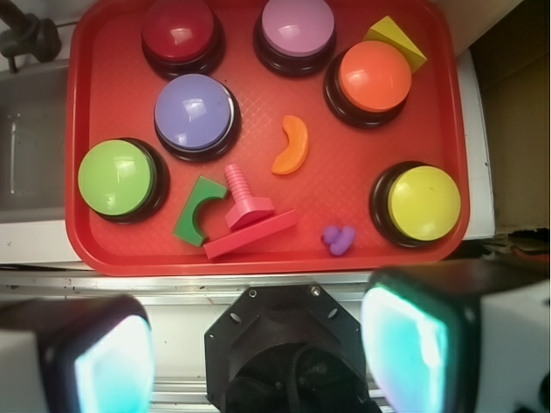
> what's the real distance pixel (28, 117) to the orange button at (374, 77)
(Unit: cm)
36.7
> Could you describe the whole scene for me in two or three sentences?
A red tray holds six round push buttons with dark bases, in red, pink, blue-purple, orange, green and yellow, along with small pieces such as a pink bolt, a green arch-shaped block and an orange crescent. To the left is part of a grey sink with a dark tap. Along the bottom edge are dark gripper parts and two blurry pads glowing bluish-green.
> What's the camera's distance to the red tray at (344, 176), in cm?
29.1
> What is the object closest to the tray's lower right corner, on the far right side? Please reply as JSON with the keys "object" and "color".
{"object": "round push button with a dark base", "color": "yellow"}
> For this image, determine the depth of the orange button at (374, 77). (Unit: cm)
26.3
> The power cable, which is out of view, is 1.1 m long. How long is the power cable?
The power cable is 1.1 m long.
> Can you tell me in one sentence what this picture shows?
A robot gripper's camera looks down at a red tray holding colourful round buttons and a few small toy-like pieces.
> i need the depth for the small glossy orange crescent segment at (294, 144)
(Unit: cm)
27.8
